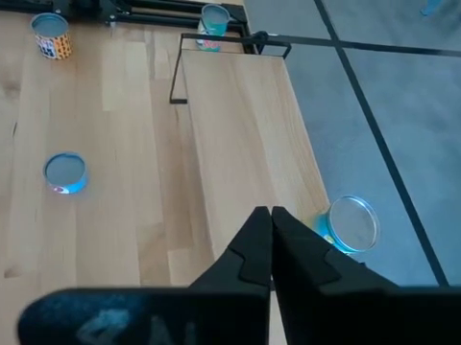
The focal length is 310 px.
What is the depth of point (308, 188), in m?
0.488
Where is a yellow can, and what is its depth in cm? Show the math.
Position in the image: (48, 24)
Edges: (36, 39), (68, 33)
Size in the image = √((68 - 36)² + (39 - 33)²) = 33 px
Real size ≈ 5.9 cm
Distance from the camera = focal length × real size / size in the image = 310 × 5.9 / 33 = 55.4 cm
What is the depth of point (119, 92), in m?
0.637
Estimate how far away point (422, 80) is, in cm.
245.8
